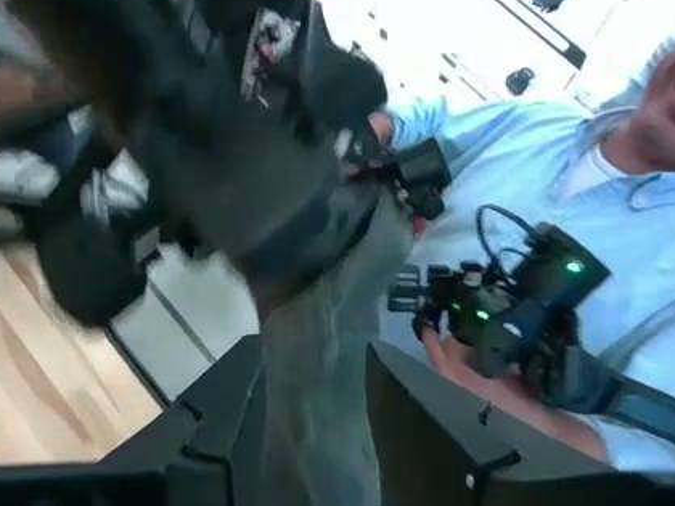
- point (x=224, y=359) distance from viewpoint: 0.090 meters.
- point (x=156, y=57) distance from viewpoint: 0.180 meters.
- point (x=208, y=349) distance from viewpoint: 2.315 meters.
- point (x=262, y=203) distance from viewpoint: 0.182 meters.
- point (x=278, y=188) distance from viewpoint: 0.184 meters.
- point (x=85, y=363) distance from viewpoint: 0.451 meters.
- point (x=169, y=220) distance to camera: 0.234 meters.
